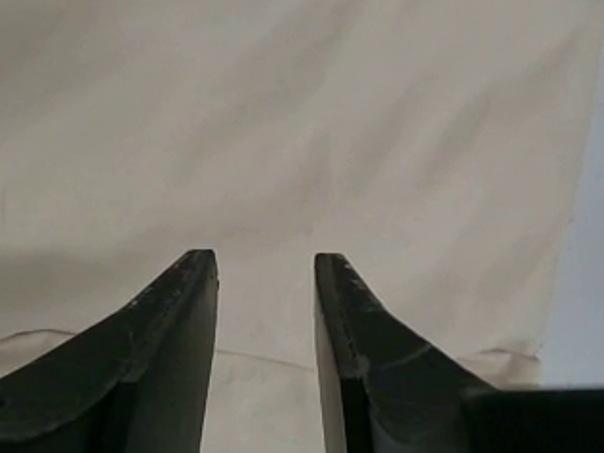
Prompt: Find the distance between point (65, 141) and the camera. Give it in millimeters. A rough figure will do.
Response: 212 millimetres.

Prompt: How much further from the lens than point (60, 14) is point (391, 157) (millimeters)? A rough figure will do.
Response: 65 millimetres.

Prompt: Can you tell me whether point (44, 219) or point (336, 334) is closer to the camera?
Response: Point (336, 334).

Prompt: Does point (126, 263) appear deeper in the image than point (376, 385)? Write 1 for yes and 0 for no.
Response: 1

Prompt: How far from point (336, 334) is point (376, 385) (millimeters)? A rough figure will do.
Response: 21 millimetres.

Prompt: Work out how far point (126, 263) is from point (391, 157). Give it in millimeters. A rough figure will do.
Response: 100 millimetres.

